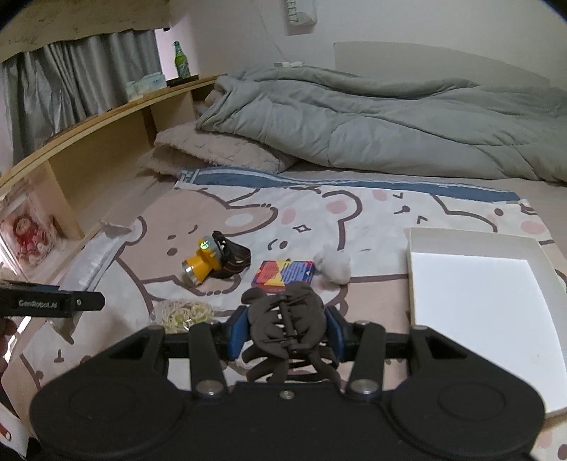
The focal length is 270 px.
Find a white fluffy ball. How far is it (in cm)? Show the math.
Location: (334, 263)
Opposite edges: (326, 280), (341, 250)
Size in pixels = sqrt((341 - 326)^2 + (280 - 250)^2) = 34 px
True size ≈ 4.9 cm
Depth = focal length * true size / size in pixels = 270 * 4.9 / 34 = 38.9 cm
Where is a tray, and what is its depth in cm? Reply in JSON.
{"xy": [471, 284], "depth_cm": 35.0}
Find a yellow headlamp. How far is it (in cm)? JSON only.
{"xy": [208, 260], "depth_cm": 44.4}
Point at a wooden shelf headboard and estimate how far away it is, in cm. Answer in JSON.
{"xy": [107, 142], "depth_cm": 81.7}
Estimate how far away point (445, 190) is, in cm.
56.8
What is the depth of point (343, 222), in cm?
52.2
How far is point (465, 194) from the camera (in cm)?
54.6
